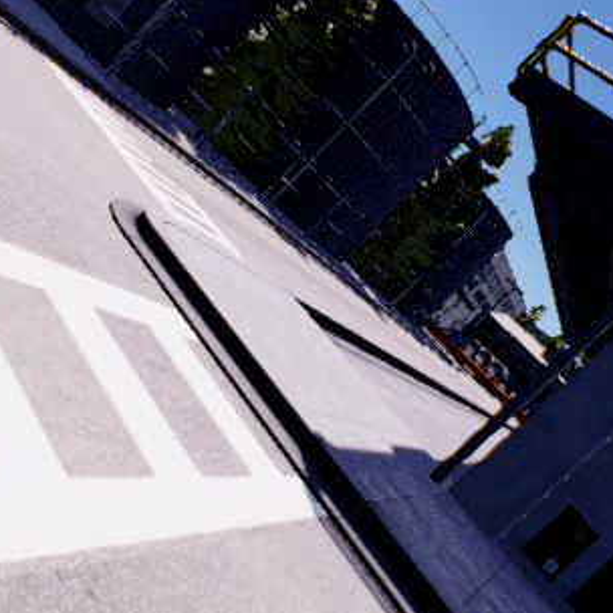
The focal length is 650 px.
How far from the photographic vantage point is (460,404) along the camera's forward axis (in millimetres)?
33846

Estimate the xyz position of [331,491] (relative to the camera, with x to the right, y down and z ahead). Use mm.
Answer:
(254, 1862, 6699)

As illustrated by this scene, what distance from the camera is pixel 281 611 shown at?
433 cm

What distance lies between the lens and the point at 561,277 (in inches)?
673

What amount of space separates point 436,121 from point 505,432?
21.8 m

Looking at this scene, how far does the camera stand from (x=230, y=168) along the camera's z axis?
31.5m

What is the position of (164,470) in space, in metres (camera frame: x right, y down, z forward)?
(-0.98, 1.12, 4.52)

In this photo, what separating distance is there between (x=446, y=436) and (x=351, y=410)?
26.3 feet

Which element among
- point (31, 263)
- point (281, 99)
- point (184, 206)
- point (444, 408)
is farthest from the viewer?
point (281, 99)

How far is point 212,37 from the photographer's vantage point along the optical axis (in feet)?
80.3

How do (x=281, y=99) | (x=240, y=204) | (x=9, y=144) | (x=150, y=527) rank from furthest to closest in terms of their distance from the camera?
(x=281, y=99), (x=240, y=204), (x=9, y=144), (x=150, y=527)

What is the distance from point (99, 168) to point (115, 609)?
808 cm

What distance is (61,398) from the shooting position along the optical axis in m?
4.18

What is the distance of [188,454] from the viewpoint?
196 inches

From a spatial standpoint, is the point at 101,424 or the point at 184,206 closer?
the point at 101,424

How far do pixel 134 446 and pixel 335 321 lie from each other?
11.6m

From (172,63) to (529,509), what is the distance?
20.3 meters

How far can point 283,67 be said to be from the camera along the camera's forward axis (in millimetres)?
28941

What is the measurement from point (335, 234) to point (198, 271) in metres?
31.2

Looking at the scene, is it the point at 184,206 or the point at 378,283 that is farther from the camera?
the point at 378,283

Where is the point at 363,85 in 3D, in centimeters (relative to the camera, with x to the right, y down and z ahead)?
(313, -1215, 3472)

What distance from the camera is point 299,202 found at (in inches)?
1442

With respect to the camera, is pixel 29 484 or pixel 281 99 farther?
pixel 281 99
